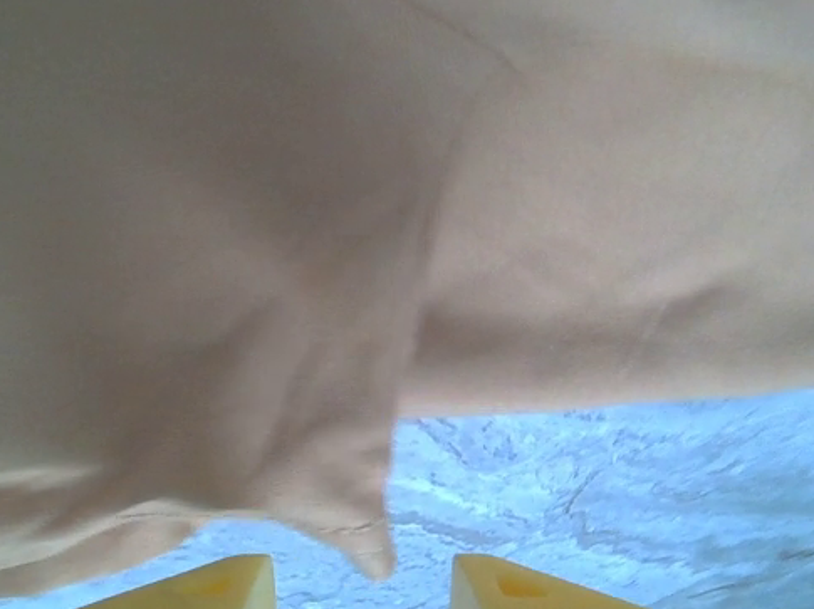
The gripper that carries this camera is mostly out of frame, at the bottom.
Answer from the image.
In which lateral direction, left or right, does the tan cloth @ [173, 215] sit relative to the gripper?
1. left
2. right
1. left
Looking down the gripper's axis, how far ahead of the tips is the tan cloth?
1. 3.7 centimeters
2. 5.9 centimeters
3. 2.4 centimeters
3. 2.4 centimeters
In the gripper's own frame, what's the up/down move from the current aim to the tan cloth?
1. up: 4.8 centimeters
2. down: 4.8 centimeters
1. up: 4.8 centimeters
